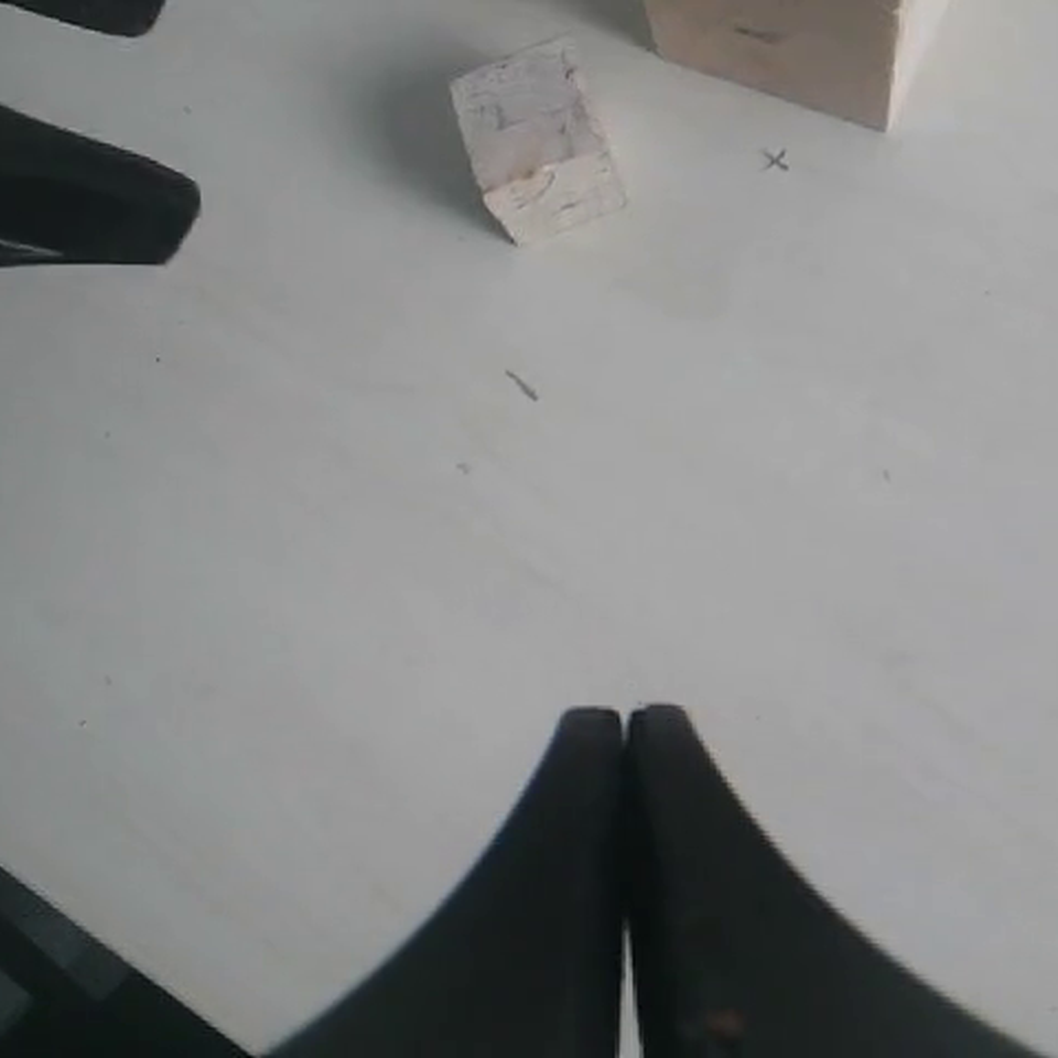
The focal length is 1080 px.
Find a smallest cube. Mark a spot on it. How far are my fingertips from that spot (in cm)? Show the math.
Where the fingertips would meet: at (625, 792), depth ≈ 12.0 cm
Smallest cube: at (534, 137), depth ≈ 31.7 cm
Ahead = object depth − fingertip depth = 31.7 − 12.0 = 19.7 cm
Right of the fingertips ≈ -2.4 cm
Down from the fingertips ≈ -13.5 cm
Straight-line distance = √(ahead² + right² + down²) = √(19.7² + (-2.4)² + (-13.5)²) = 24.0 cm
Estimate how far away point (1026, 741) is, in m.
0.30
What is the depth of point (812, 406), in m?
0.33
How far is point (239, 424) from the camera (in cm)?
36.7
